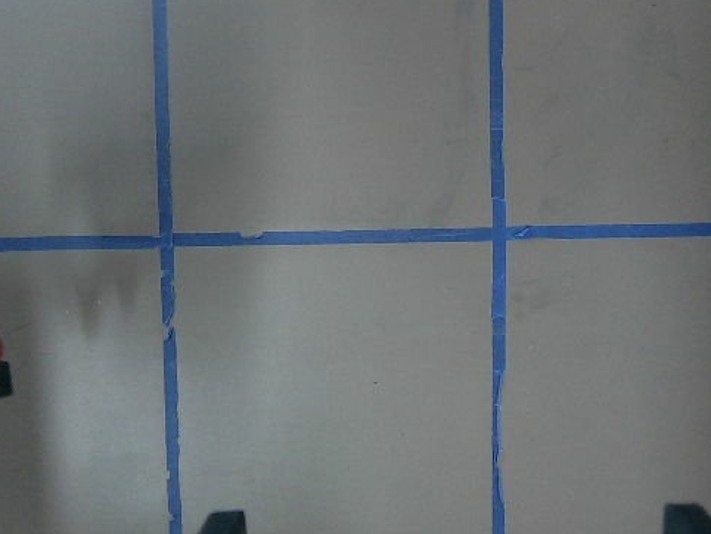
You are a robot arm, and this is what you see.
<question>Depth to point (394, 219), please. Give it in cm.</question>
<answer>50.3</answer>
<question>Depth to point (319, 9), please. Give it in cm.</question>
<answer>49.7</answer>
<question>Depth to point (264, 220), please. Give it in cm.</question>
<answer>50.7</answer>
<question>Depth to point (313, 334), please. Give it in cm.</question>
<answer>51.0</answer>
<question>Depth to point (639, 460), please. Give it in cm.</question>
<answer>50.4</answer>
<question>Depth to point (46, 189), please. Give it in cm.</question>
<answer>51.3</answer>
